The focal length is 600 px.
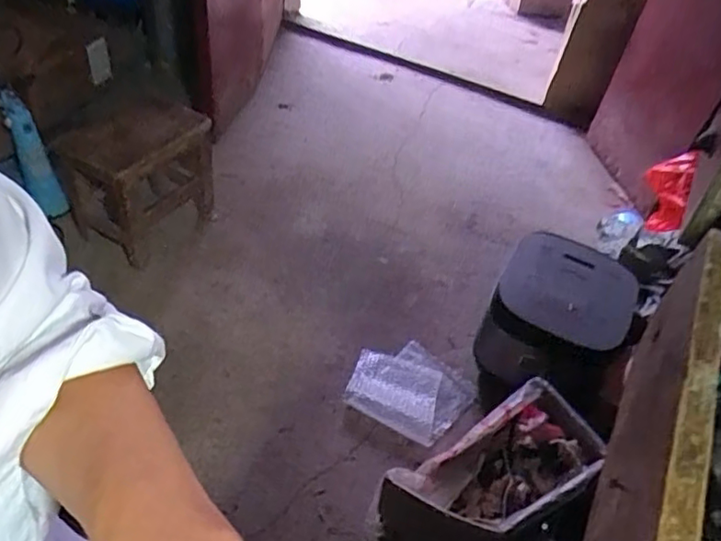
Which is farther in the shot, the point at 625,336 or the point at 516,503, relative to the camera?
the point at 625,336

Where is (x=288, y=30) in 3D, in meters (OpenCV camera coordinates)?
(-0.222, -0.735, 1.847)

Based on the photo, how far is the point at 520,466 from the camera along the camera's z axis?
98.7cm

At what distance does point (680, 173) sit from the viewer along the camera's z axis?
1610mm

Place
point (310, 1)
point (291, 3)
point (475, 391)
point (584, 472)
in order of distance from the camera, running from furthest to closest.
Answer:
point (310, 1)
point (291, 3)
point (475, 391)
point (584, 472)

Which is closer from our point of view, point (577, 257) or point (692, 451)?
point (692, 451)

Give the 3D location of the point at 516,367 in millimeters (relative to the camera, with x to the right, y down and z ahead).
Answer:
(313, 195, 1206)

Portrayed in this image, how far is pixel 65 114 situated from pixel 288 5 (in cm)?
94.1

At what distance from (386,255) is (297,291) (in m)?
0.260

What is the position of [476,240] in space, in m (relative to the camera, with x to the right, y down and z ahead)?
(0.303, -0.078, 1.565)

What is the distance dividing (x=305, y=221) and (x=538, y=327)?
663 mm

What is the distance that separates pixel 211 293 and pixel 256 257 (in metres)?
0.151

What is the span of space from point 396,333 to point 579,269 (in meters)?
0.413

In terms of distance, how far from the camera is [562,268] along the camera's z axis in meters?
1.226

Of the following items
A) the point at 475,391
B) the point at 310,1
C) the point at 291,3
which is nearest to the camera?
the point at 475,391

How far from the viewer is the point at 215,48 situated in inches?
63.32

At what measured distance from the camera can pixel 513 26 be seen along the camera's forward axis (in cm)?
234.6

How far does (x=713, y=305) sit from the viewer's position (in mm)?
407

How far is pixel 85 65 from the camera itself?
4.797 feet

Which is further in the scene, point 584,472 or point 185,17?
point 185,17

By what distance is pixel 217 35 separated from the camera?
160.0 cm

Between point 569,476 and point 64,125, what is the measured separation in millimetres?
1145

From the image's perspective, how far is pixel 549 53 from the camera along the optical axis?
2.512m
